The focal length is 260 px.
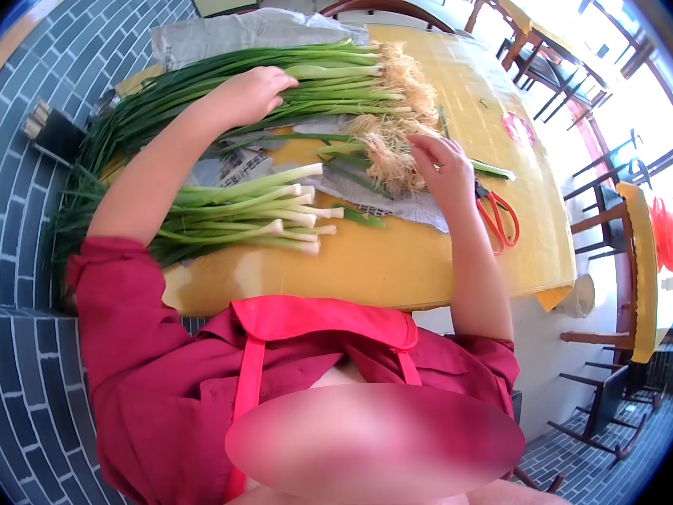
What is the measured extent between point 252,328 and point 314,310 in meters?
0.066

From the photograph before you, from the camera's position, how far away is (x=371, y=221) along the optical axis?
14.48 inches

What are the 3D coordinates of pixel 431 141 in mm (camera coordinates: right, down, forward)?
(121, -138, 286)

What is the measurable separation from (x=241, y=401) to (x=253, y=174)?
0.330 metres

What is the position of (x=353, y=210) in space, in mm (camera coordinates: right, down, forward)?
(25, -60, 371)

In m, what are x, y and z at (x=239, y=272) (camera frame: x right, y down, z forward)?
(-0.144, 0.029, 0.366)

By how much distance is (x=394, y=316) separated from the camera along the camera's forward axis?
322 millimetres

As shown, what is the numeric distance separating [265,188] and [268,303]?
15.1 cm

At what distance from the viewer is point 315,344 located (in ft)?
0.809

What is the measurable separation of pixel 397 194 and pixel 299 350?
0.877 feet

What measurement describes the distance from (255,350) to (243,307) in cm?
6.3

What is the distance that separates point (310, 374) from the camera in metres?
0.204

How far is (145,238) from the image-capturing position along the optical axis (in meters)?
0.241

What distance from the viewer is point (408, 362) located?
0.242 meters

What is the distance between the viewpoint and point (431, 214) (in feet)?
1.223

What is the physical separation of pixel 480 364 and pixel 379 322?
0.146 m

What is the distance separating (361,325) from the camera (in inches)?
10.32

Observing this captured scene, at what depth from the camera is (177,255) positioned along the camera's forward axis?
1.144 ft
